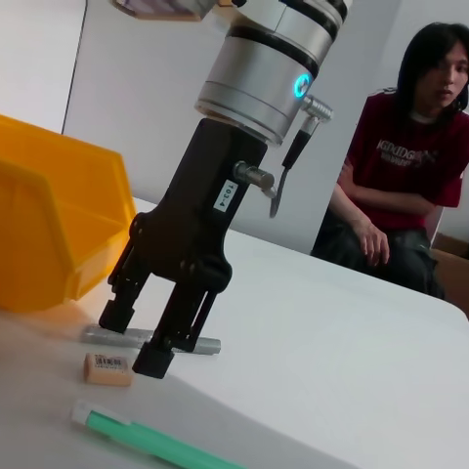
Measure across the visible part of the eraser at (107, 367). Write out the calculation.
Actual size: about 2.1 cm
Edge pixels: (106, 385), (109, 355)
Size in pixels = sqrt((109 - 106)^2 + (385 - 355)^2) = 30 px
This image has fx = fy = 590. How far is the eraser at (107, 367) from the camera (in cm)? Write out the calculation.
Distance from the camera = focal length * actual size / size in pixels = 590 * 2.1 / 30 = 41.3 cm
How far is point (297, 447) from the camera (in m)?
0.403
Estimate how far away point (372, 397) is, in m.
0.494
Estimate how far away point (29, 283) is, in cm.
45.5
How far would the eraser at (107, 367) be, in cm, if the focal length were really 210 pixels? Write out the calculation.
Distance from the camera = focal length * actual size / size in pixels = 210 * 2.1 / 30 = 14.7 cm
